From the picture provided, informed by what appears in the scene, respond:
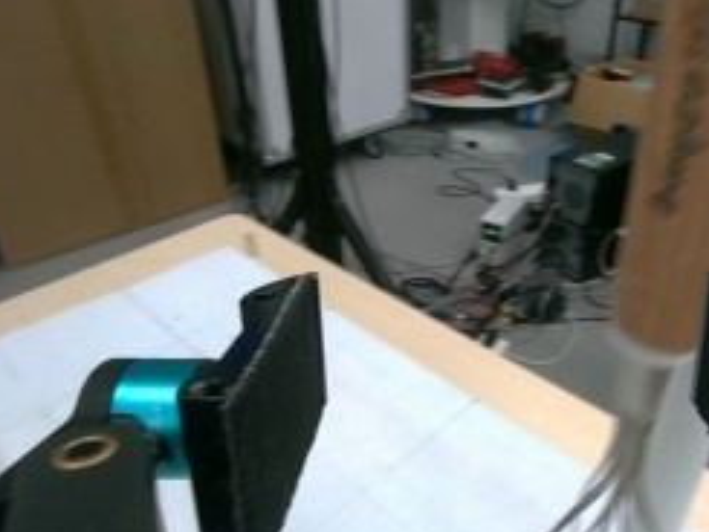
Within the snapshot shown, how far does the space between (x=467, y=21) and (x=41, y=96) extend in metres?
1.98

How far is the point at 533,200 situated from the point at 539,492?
174.6cm

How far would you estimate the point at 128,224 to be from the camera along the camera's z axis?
218.5cm

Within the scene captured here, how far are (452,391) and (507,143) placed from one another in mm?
2422

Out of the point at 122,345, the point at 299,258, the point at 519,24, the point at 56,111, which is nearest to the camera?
the point at 122,345

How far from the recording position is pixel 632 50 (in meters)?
3.16

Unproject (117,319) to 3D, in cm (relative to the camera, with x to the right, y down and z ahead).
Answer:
(-23.7, 5.5, 67.7)

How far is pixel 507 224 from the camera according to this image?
6.155 ft

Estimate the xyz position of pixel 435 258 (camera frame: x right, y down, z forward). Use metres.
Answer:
(0.261, -0.022, 1.983)

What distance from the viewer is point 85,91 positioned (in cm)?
196.2

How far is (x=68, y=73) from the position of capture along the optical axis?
1.92 m

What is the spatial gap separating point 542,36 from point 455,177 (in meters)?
1.32

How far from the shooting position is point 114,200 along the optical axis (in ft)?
6.99

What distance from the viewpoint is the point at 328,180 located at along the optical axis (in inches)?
64.51

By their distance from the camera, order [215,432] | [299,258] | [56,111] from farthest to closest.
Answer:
[56,111]
[299,258]
[215,432]

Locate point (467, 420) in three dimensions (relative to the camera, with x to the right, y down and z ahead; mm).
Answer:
(92, 127, 502)

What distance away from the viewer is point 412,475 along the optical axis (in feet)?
1.51

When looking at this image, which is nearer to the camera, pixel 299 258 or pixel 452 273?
pixel 299 258

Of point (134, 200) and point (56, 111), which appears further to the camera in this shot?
point (134, 200)

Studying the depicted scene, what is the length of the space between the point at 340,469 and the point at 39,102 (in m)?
1.76

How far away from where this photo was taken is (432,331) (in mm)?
629

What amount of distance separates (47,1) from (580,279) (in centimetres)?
165.5

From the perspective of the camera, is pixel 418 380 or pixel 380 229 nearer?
pixel 418 380
